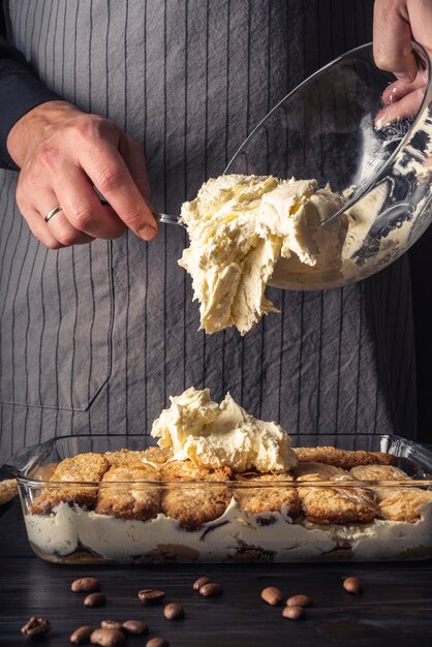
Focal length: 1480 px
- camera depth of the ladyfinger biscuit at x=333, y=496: 1040 millimeters
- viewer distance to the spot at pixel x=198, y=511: 1032 millimeters
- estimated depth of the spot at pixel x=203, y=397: 1144 millimeters
